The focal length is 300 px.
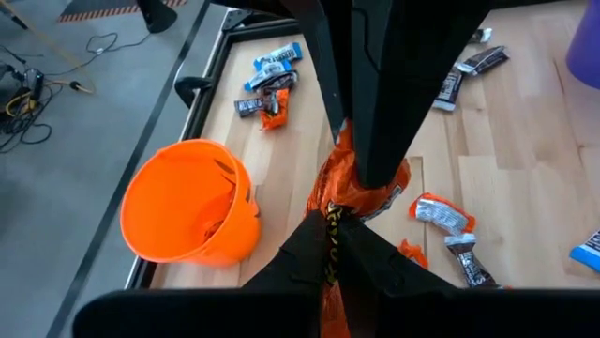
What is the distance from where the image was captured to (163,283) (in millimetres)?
414

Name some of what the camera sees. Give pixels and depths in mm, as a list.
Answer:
- orange wrapper (330,218): 98 mm
- crumpled orange-wrapped candy (364,188): 100 mm

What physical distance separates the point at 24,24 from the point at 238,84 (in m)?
3.590

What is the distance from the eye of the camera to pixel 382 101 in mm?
82

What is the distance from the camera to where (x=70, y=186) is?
1.779m

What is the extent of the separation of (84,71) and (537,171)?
2.876 m

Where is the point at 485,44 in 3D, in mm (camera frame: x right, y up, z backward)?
(284, 198, -468)

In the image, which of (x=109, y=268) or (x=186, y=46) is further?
(x=186, y=46)

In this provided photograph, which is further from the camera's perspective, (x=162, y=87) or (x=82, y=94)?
(x=82, y=94)

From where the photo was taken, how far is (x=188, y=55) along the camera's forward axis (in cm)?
209.5

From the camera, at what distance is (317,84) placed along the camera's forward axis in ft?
1.690

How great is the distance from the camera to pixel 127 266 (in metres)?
1.431

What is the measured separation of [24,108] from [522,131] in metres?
3.001

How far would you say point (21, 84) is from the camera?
2.322 m

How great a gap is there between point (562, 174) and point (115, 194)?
6.136 ft

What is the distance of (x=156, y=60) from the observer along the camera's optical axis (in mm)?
2165

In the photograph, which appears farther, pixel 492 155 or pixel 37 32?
pixel 37 32

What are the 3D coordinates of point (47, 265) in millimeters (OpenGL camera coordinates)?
(-1324, -484, -1557)
